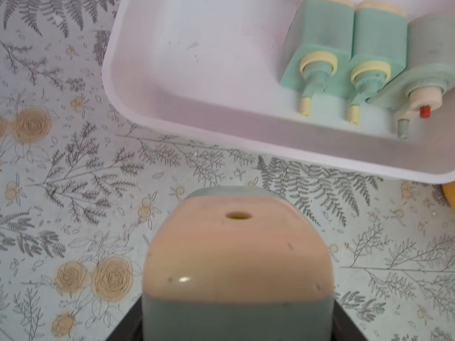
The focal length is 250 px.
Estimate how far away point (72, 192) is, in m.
0.262
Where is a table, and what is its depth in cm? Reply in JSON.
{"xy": [10, 192], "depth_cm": 25.9}
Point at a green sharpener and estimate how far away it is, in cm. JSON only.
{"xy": [238, 268], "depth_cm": 6.3}
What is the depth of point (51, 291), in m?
0.240
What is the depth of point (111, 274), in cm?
24.6
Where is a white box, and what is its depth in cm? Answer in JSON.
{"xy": [121, 39], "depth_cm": 23.5}
